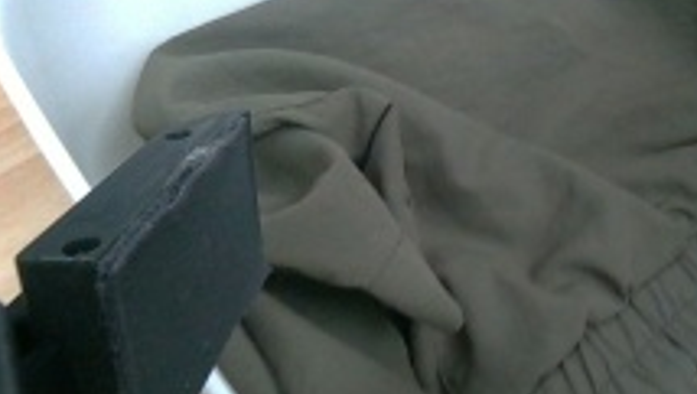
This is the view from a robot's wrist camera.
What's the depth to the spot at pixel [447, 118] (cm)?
20.3 cm.
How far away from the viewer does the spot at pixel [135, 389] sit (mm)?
75 mm.
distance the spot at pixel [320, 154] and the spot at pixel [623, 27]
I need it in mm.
150 mm.
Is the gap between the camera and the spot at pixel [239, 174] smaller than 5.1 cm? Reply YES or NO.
NO.
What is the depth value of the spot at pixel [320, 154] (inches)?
6.5 in.
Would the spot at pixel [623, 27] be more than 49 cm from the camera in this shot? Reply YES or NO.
NO.
